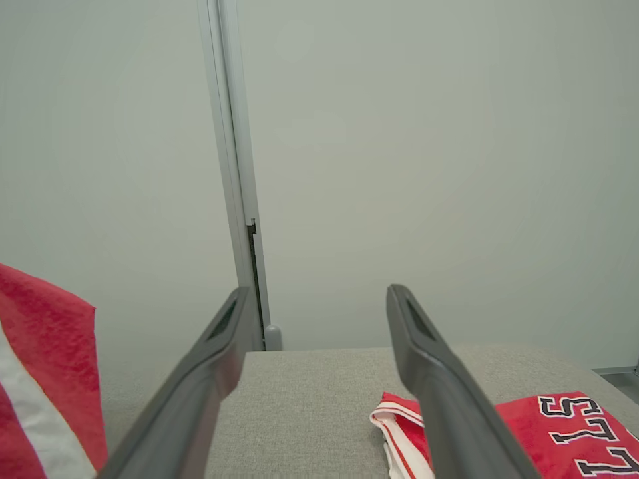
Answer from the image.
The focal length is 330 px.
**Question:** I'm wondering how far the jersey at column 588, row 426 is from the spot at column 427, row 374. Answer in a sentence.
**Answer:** As the crow flies, the spot at column 427, row 374 to the jersey at column 588, row 426 is 11.6 in.

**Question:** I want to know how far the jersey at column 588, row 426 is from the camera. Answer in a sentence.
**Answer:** The range from the camera to the jersey at column 588, row 426 is 10.0 in.

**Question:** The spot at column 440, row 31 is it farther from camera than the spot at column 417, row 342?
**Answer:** yes

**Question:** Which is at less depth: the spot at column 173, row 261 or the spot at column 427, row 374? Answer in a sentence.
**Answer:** Of the spot at column 173, row 261 and the spot at column 427, row 374, the camera is closer to the spot at column 427, row 374.

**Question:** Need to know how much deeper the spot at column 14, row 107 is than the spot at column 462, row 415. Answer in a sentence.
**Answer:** The additional distance from the camera to the spot at column 14, row 107, beyond the spot at column 462, row 415, is 23.3 in.

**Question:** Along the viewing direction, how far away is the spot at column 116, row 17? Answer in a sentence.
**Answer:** The estimated depth of the spot at column 116, row 17 from the camera is 24.3 in.

